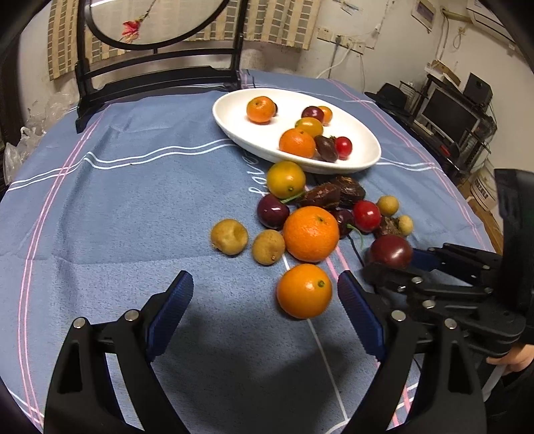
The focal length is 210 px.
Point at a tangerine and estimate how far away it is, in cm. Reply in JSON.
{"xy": [310, 229], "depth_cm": 14.5}
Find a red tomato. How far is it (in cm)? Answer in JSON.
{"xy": [366, 213], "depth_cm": 18.2}
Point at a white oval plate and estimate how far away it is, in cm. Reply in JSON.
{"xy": [367, 151], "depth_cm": 27.4}
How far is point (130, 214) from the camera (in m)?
0.165
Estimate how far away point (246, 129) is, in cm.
27.5
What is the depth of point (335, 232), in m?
0.150
